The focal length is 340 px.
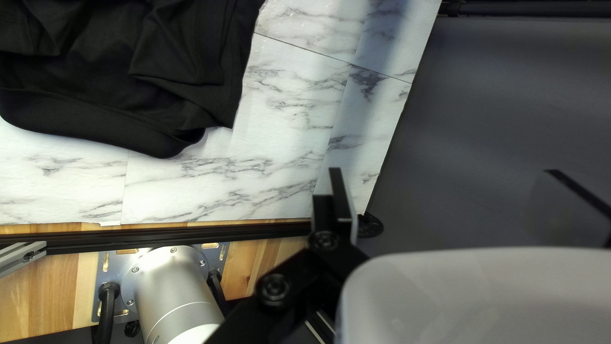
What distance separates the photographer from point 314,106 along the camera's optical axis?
531 millimetres

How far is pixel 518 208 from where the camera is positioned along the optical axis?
499 mm

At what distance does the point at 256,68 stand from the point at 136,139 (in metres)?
0.179

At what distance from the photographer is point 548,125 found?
474mm

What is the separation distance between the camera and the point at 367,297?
0.224 ft

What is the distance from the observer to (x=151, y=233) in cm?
46.2

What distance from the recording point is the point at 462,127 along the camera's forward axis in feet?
1.874

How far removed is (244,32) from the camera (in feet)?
1.358

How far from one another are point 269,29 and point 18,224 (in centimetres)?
37.5

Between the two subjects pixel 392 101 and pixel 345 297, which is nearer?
pixel 345 297

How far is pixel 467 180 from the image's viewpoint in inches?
22.14

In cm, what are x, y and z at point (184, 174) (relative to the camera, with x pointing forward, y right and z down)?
(45.8, -15.5, 0.2)

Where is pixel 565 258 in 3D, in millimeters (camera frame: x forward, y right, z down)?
(75, 59, 19)

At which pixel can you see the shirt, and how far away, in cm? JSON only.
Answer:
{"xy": [184, 57], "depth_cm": 37.5}

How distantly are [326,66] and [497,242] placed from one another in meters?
0.379

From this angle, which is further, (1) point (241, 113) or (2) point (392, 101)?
(2) point (392, 101)

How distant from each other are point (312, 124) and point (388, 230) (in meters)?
0.293

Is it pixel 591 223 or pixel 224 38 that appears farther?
pixel 224 38
